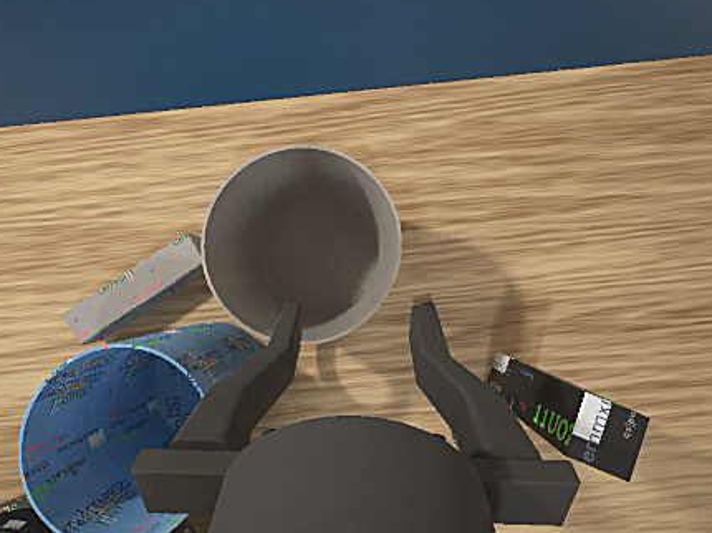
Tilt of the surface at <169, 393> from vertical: 90°
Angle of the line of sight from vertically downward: 3°
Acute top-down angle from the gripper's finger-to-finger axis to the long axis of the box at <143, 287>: 35°
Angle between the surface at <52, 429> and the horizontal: 90°
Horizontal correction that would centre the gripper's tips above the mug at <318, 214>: 4 centimeters
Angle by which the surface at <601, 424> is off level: 0°
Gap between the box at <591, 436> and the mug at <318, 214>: 9 centimeters
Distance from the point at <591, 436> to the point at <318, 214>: 20 centimeters
